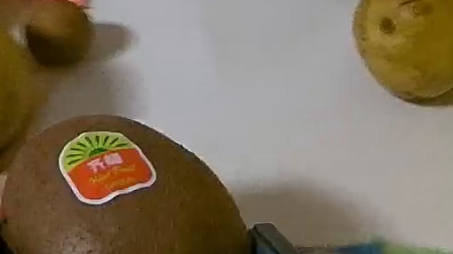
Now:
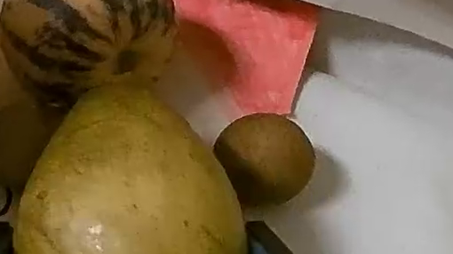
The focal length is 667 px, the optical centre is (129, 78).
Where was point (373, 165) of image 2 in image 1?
[152, 23]
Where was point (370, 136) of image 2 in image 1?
[149, 6]
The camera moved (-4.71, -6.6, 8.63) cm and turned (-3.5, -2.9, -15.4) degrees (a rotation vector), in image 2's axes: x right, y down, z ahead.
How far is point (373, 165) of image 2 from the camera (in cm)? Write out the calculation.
In image 1: (152, 23)
Lens distortion: too large to triangulate
Depth by eye ~ 20.9 cm
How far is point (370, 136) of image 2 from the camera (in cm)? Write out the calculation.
In image 1: (149, 6)
Lens distortion: too large to triangulate
Depth by eye ~ 21.7 cm
